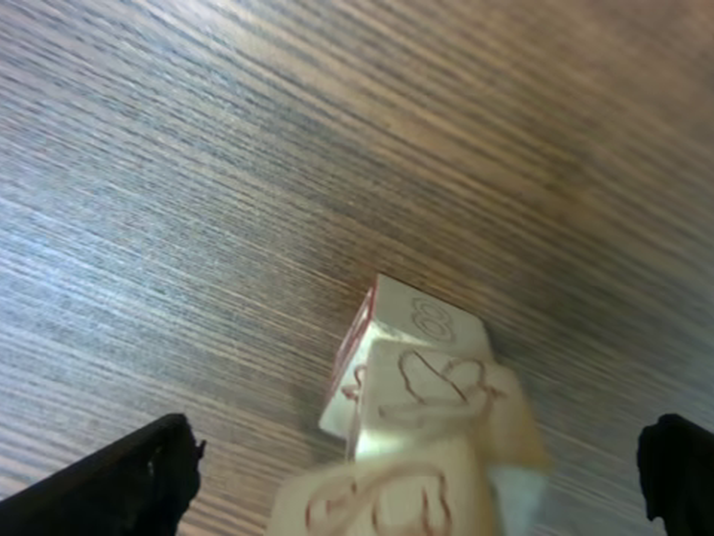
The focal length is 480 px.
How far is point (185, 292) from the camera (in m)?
0.127
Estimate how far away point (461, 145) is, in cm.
11.7
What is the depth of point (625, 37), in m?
0.110
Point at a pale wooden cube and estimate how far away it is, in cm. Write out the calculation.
Pixel: (412, 493)
Opposite edges: (283, 486), (487, 486)
Span in the image = 487 − 283 = 204 px
Actual span ≈ 2.9 cm
Depth = focal length × actual span ÷ span in the image = 480 × 2.9 ÷ 204 = 6.8 cm
